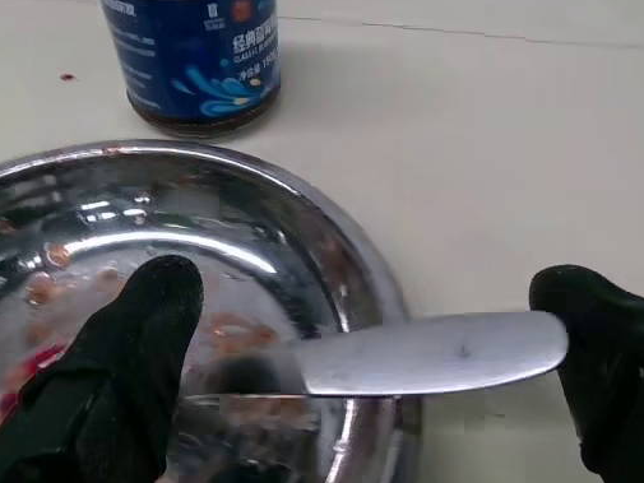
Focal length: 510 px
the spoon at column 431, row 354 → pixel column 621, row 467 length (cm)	3.3
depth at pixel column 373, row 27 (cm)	25.2
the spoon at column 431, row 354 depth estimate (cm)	9.2
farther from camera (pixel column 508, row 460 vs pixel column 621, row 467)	pixel column 508, row 460
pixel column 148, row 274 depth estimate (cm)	9.1
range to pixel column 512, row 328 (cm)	9.2
